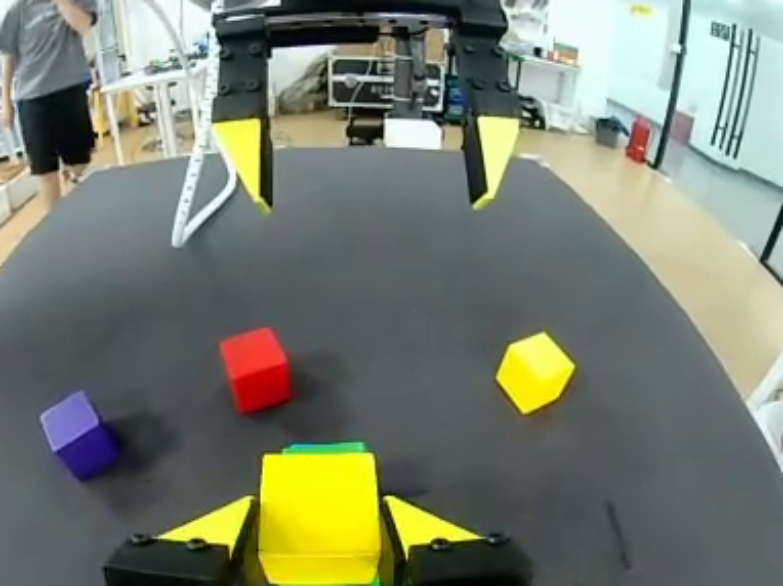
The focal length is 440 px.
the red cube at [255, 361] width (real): 3.2 cm
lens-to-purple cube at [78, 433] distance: 18.4 cm
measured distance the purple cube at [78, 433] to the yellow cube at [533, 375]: 23.8 cm
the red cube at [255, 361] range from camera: 22.2 cm
